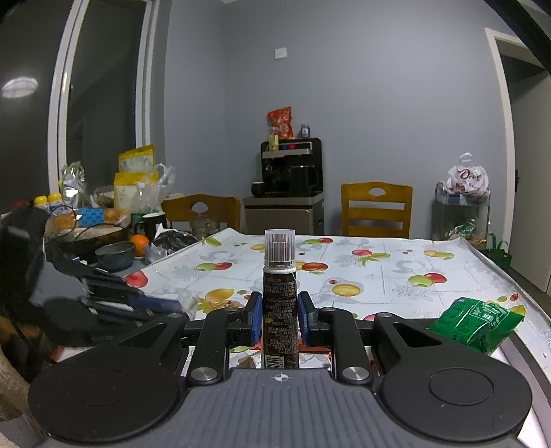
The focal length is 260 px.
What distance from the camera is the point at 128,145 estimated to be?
1.247 metres

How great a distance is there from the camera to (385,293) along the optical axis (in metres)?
0.449

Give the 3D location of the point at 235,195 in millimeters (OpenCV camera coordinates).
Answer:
(-346, -305, 1879)

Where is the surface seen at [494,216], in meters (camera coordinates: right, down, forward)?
(1.412, -0.133, 1.265)

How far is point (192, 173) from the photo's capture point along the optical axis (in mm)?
1501

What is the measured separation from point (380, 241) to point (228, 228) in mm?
524

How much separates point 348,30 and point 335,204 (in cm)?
126.2

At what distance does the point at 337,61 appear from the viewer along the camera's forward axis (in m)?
1.408

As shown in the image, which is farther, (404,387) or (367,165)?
(367,165)

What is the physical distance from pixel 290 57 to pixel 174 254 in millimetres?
1613

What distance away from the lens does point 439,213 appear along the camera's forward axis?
1369 mm

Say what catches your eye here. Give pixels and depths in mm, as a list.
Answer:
- dark appliance (288, 173): 1570 mm
- green bag (475, 322): 200 mm
- dark upright bottle (280, 310): 122 mm

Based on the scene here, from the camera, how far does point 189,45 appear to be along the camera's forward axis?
1278 mm

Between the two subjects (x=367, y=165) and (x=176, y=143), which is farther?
(x=367, y=165)

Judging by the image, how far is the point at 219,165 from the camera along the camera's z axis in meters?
1.753

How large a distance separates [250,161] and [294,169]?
16.41 inches

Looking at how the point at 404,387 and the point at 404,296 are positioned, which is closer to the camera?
the point at 404,387

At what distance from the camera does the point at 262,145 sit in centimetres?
165.1
